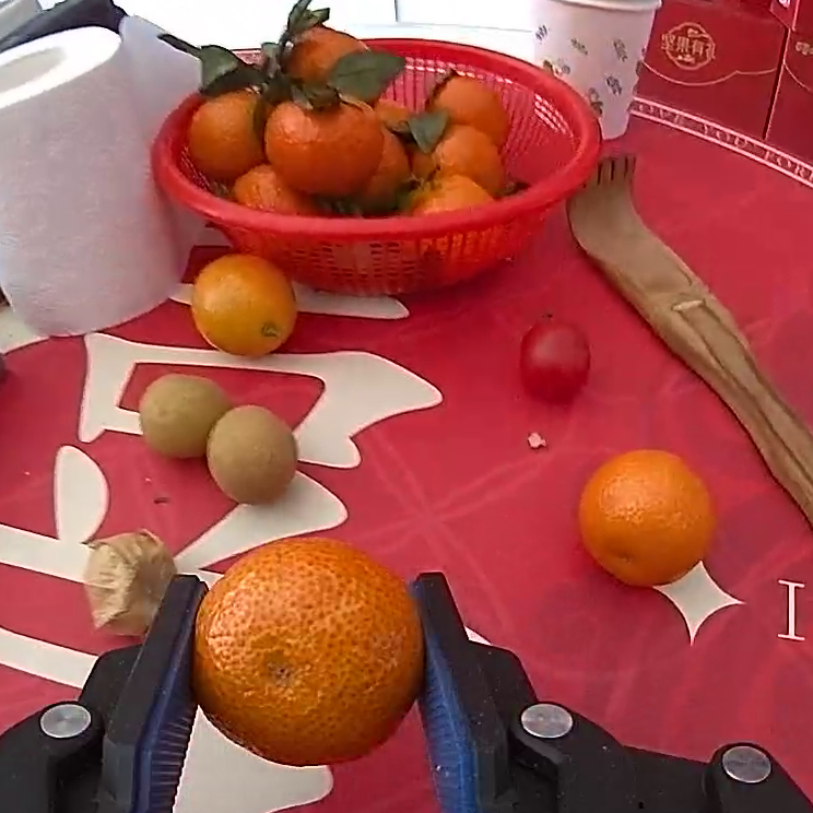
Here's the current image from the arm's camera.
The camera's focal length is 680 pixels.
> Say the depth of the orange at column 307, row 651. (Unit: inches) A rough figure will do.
4 in
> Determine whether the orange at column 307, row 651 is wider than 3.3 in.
no
